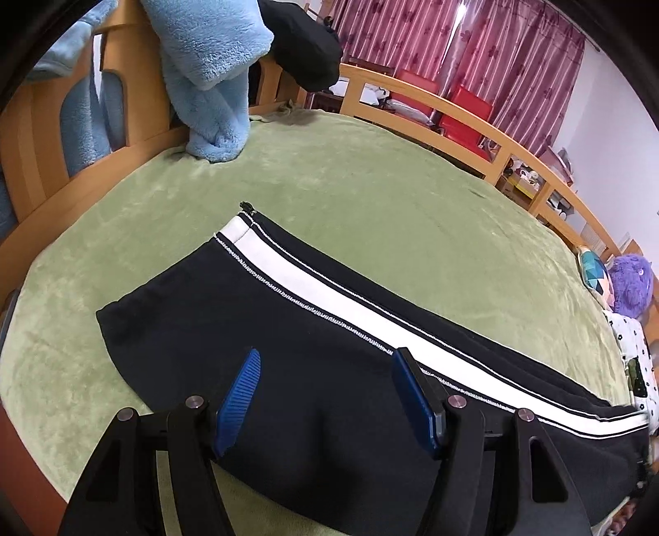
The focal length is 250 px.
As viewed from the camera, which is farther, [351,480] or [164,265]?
[164,265]

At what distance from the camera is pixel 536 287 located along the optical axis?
0.444 m

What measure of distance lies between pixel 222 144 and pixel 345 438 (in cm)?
52.2

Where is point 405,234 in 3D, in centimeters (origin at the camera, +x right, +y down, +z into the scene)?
(13.7, -8.8, 40.6)

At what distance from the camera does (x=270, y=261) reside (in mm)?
256

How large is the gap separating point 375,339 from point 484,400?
14.9cm

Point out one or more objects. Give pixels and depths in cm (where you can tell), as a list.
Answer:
- wooden rail (453, 111): 69.3 cm
- black garment (305, 45)
- light blue fleece (210, 74)
- green bed cover (371, 186): 50.0 cm

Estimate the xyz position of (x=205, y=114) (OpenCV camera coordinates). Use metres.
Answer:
(-0.233, -0.336, 0.369)

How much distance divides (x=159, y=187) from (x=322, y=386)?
1.275ft

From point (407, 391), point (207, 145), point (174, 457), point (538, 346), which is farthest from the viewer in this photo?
point (207, 145)

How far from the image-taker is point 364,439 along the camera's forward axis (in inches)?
6.65

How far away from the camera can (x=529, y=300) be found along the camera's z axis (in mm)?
396

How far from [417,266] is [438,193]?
1.180 ft

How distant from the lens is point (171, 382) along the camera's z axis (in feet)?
0.520

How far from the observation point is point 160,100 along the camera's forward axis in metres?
0.310

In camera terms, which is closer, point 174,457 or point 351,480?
point 174,457

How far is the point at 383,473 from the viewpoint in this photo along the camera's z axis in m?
0.148

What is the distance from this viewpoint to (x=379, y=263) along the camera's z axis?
1.112 ft
